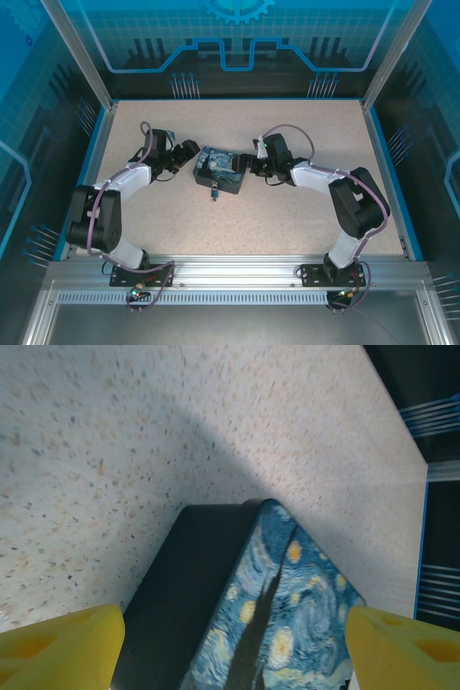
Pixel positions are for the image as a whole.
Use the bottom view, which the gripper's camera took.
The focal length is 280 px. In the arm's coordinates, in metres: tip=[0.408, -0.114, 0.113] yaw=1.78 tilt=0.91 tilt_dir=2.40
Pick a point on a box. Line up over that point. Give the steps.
Box: at (287, 618)
Spot straight below the gripper: (110, 575)
Error right in the picture ~ 0.072 m
Error up in the picture ~ -0.025 m
Picture right, in the arm's axes = (cos(yaw), sin(yaw)) = (cos(1.78), sin(1.78)) = (-0.208, 0.978)
Picture up, in the arm's axes = (-sin(yaw), cos(yaw)) = (-0.978, -0.208)
Move = error right * picture right + error up * picture up = 0.072 * (-0.208, 0.978) + (-0.025) * (-0.978, -0.208) = (0.009, 0.076) m
New position = tip + move = (0.408, -0.114) + (0.009, 0.076) = (0.417, -0.038) m
Length of the move = sqrt(0.009**2 + 0.076**2) = 0.077 m
Lined up to begin with (within 0.02 m)? 0.077 >= 0.02, so no
